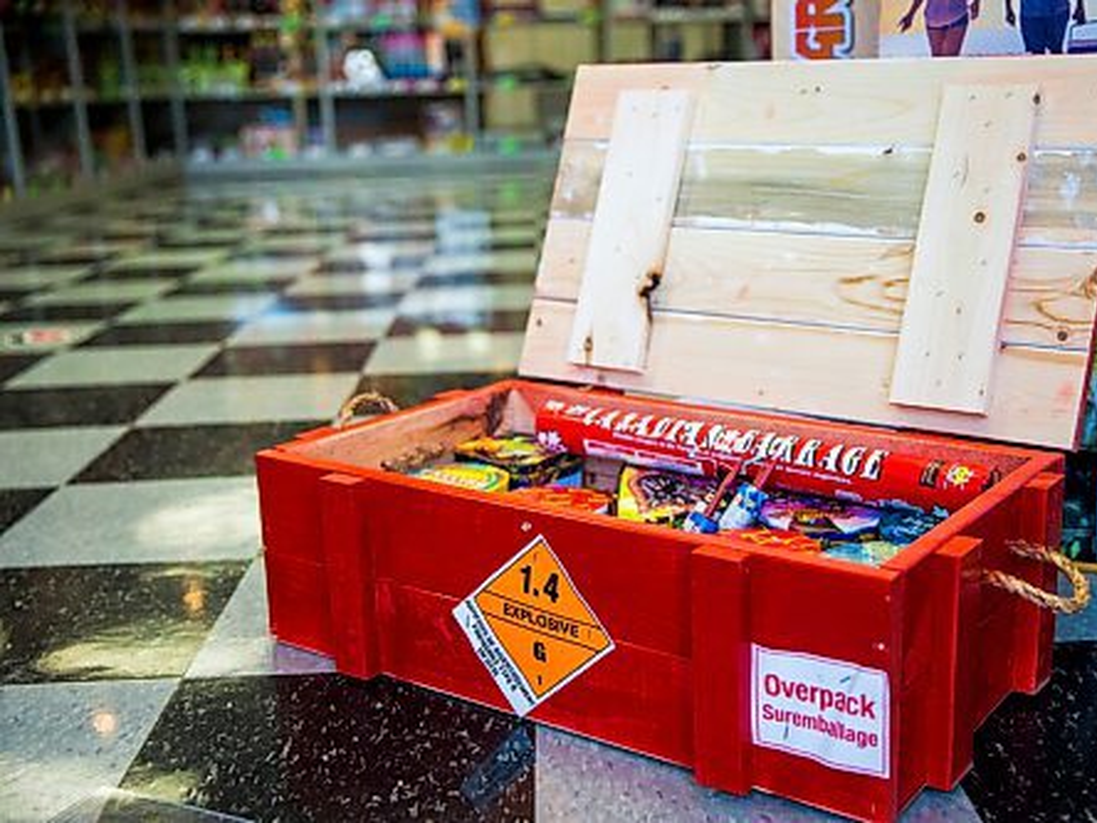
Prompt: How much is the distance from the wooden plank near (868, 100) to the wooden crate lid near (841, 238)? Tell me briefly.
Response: That's roughly 0.14 m.

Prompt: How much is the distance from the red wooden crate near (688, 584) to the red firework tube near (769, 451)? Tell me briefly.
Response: That's roughly 0.33 m.

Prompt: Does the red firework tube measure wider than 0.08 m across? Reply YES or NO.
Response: NO.

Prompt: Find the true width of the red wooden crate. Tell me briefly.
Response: Something like 0.62 m.

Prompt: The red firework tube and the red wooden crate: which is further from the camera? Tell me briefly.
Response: Looks like the red firework tube.

